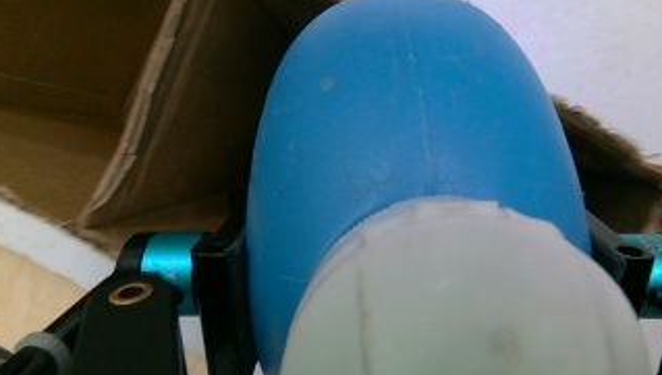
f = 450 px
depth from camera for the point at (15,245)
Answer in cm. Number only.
33.3
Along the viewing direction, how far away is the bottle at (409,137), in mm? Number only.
75
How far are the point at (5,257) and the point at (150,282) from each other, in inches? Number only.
13.1
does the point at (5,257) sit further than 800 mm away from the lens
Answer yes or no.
no
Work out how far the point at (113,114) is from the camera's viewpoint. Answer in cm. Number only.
28.9
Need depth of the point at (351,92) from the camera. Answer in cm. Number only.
8.1
